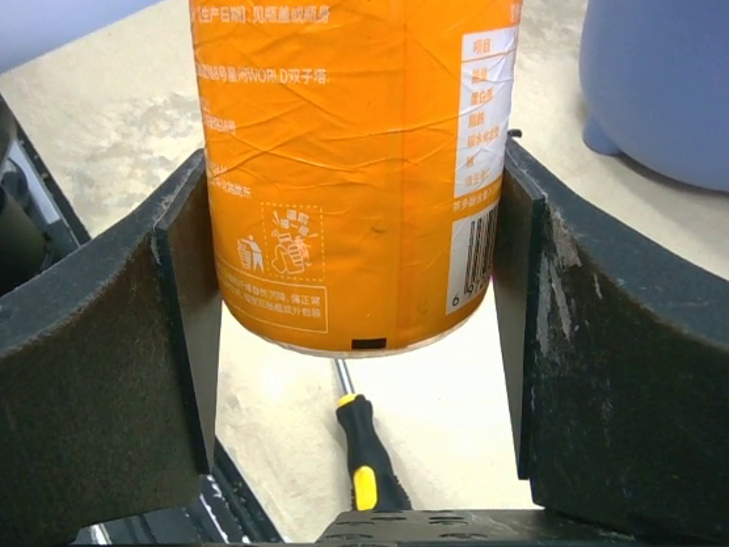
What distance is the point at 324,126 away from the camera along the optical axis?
3.59 inches

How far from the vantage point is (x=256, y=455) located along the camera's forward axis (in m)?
0.353

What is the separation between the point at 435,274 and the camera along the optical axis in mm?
107

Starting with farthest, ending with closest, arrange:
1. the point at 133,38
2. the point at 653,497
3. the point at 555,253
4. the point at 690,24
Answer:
the point at 133,38
the point at 690,24
the point at 555,253
the point at 653,497

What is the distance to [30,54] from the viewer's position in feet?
1.776

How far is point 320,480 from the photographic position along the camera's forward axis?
1.124 ft

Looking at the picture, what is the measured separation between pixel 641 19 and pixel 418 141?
0.274 meters

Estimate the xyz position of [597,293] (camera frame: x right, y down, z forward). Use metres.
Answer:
(0.030, 0.003, 0.074)

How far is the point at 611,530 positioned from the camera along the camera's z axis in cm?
7.4

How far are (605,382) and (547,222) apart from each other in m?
0.030

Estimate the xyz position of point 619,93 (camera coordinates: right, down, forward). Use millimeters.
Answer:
(148, -104, 336)

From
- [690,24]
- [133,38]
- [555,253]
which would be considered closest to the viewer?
[555,253]

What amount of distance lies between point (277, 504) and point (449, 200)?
28.4 cm

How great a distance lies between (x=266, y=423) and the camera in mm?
368

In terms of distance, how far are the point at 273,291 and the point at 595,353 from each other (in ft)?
0.189

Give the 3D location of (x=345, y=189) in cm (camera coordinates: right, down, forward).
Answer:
(-0.3, -1.4, 9.6)

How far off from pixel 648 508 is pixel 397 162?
0.060 meters

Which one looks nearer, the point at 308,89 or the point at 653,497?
the point at 653,497

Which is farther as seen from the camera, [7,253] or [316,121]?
[7,253]

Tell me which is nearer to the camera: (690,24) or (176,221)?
(176,221)

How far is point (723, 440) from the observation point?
5.3 centimetres

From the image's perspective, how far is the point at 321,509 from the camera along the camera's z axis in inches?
12.99

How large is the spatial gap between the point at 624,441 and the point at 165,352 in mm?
71
